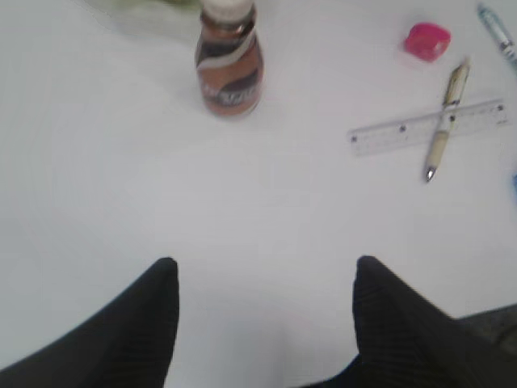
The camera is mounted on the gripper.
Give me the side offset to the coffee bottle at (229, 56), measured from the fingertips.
Left by 2.5 cm.
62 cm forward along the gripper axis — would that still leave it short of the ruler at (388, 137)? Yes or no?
No.
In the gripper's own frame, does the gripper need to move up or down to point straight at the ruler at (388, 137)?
Down.
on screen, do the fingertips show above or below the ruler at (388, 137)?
Below.
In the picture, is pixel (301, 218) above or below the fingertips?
Above.
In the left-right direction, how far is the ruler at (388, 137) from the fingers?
Right by 12.7 cm.
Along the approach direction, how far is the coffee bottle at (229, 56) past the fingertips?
Approx. 19.9 cm.
